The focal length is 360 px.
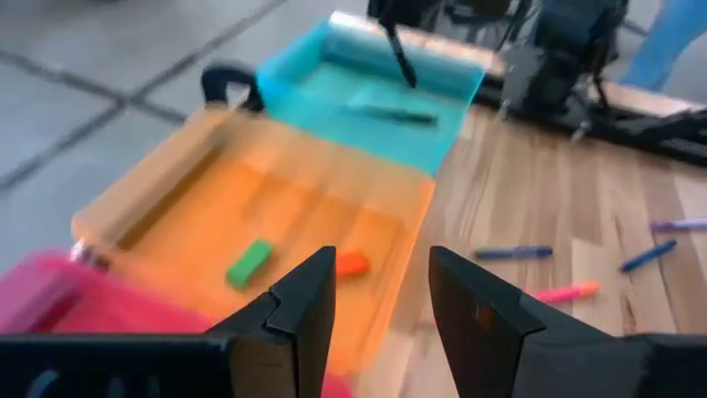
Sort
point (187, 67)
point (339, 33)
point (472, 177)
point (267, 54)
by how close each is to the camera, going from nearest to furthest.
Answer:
point (472, 177), point (339, 33), point (187, 67), point (267, 54)

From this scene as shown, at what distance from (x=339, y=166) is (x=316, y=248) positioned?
0.088 metres

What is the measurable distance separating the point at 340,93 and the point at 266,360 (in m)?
0.507

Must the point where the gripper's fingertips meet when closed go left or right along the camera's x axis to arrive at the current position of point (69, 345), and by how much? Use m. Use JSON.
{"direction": "left", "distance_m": 0.038}

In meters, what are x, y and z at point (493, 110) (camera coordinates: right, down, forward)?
(0.204, -0.137, 0.529)

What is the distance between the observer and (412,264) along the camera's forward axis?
0.348 metres

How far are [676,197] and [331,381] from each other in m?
0.479

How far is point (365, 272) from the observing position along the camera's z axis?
13.28 inches

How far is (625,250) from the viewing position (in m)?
0.378

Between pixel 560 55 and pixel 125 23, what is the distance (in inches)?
110.58

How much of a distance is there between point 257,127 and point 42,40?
8.841 ft

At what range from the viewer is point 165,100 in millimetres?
1878

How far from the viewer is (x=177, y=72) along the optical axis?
2.052 m

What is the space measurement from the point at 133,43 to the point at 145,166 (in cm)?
242.3

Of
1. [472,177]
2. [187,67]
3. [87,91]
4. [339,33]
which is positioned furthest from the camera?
[187,67]

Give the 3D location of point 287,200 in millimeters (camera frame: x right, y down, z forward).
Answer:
(-73, -2, 385)

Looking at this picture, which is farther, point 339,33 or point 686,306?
point 339,33

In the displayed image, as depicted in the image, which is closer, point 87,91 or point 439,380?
point 439,380

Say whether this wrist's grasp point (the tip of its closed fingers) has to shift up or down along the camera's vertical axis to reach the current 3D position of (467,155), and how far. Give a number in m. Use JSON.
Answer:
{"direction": "up", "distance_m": 0.080}

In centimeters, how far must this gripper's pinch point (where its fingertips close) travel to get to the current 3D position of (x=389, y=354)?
21.1

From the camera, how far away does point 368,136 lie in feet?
1.372

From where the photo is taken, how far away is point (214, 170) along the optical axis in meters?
0.402

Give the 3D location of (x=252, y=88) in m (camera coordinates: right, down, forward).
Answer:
(-0.136, -0.149, 0.467)

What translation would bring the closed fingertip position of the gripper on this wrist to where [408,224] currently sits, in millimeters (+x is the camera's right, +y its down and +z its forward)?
(44, 4, 265)

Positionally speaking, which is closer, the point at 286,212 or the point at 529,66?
the point at 286,212

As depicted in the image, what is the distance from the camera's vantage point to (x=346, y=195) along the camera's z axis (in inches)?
15.58

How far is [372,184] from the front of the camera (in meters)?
0.372
